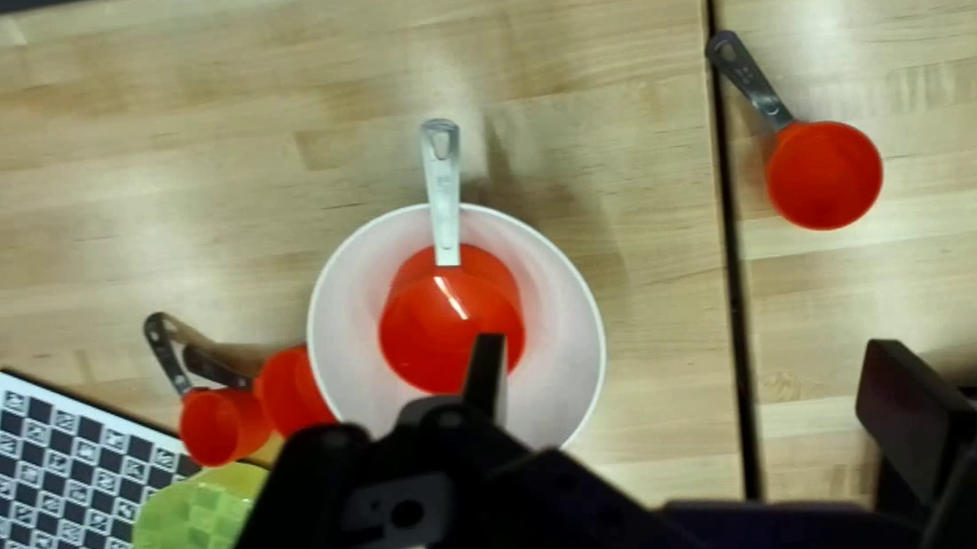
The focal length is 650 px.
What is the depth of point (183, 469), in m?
0.49
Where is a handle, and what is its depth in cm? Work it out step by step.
Pixel: (439, 130)
Edge pixels: (440, 119), (441, 265)
Size in pixels = √((441 - 440)² + (265 - 119)²) = 146 px
Physical size ≈ 7.9 cm
Depth = focal length × physical size / size in pixels = 650 × 7.9 / 146 = 35.2 cm
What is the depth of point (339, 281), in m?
0.38
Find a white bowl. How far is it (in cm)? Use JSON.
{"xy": [557, 374], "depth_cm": 41.6}
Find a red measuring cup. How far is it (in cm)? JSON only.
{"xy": [826, 163], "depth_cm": 37.4}
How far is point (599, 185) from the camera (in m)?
0.42
